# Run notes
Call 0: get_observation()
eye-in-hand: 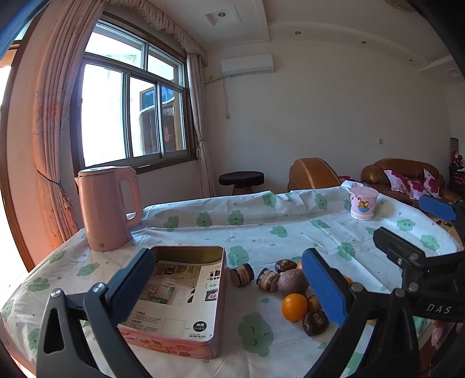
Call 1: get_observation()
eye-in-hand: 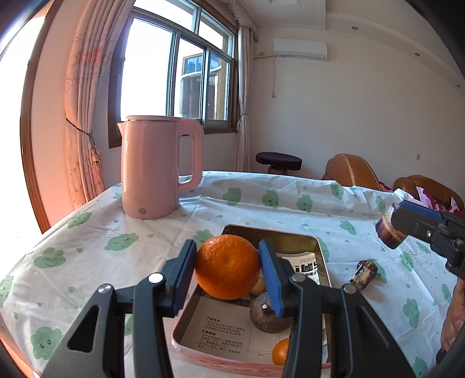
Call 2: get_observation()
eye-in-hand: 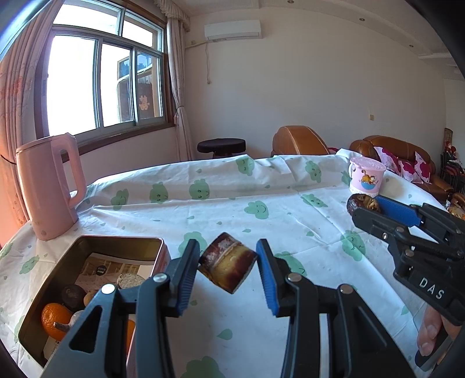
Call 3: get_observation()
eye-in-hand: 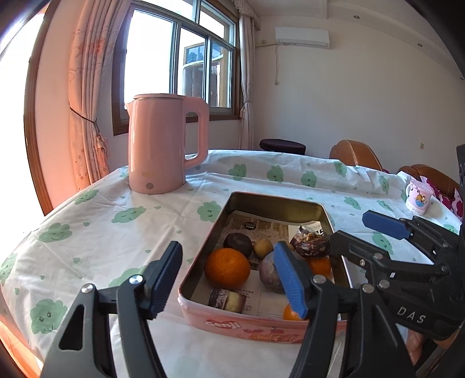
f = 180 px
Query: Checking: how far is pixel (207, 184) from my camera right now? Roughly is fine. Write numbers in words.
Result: Four hundred five millimetres
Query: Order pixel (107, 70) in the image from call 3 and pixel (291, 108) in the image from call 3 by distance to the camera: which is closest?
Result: Pixel (107, 70) in the image from call 3
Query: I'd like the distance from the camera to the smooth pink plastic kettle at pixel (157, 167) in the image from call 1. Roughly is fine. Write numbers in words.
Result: Three hundred thirty-three millimetres
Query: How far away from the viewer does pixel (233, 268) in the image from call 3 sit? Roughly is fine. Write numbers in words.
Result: One hundred fifty-seven millimetres
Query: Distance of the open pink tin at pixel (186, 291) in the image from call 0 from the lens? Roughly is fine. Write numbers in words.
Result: Two hundred sixty-two millimetres
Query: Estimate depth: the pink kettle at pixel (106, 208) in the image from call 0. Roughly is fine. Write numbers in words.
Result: Three hundred seventy-eight millimetres
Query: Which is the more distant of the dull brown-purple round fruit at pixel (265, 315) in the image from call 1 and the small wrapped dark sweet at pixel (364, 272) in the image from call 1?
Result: The small wrapped dark sweet
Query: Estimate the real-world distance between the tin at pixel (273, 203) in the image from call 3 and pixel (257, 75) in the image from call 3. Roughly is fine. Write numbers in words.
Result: Two thousand six hundred fifteen millimetres
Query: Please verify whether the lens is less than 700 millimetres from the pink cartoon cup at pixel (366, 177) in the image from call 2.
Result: Yes
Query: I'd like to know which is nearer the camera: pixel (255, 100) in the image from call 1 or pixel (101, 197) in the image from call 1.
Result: Pixel (101, 197) in the image from call 1
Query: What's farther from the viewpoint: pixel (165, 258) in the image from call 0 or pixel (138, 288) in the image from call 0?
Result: Pixel (165, 258) in the image from call 0
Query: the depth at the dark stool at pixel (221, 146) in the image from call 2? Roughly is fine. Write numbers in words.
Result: One thousand nine hundred fifty-five millimetres
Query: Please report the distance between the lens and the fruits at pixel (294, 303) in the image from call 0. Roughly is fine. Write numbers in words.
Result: One hundred eighty-seven millimetres
